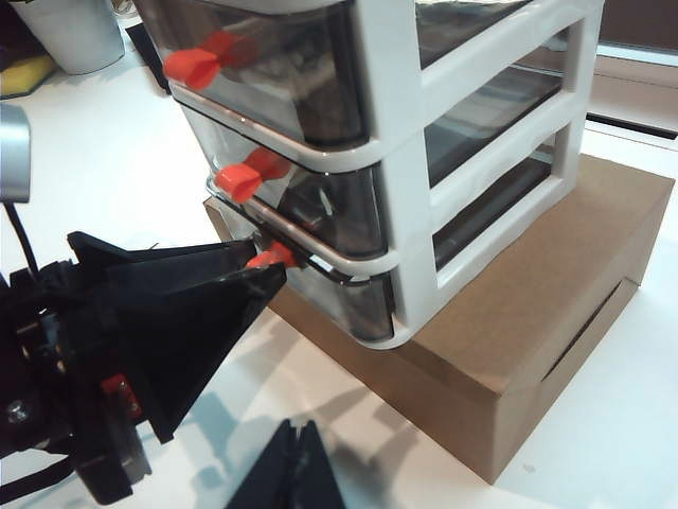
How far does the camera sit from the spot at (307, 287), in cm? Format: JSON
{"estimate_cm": 23.5}
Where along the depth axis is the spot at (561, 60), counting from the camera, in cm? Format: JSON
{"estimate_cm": 21.9}
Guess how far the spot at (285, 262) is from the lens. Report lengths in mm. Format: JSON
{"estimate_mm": 230}
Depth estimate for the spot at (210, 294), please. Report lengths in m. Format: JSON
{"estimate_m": 0.202}
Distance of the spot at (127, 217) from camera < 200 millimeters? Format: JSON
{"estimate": false}
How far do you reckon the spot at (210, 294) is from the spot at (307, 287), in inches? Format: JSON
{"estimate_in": 2.0}
